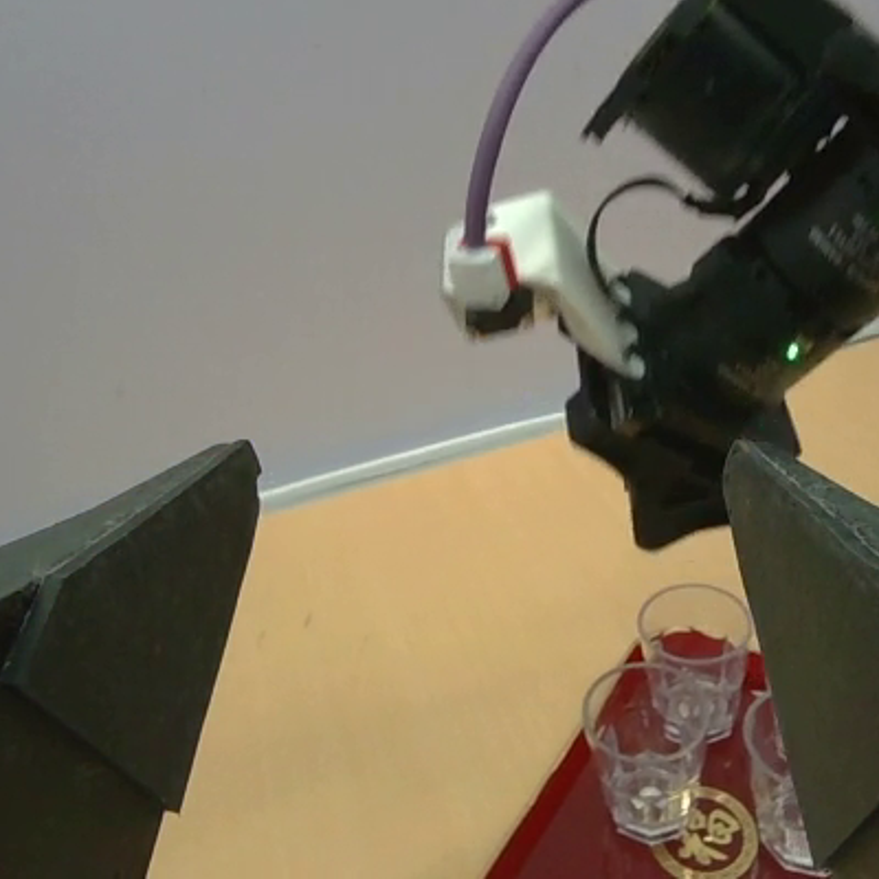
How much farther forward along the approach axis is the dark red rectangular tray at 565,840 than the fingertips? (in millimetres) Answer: Something like 5 millimetres.
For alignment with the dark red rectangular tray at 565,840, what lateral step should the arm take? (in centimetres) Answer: Something like 2.7 centimetres right.
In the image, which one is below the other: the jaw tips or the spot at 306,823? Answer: The spot at 306,823 appears below the jaw tips in the image.
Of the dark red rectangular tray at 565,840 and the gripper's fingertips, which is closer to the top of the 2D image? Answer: The gripper's fingertips are nearer the top of the 2D image than the dark red rectangular tray at 565,840.
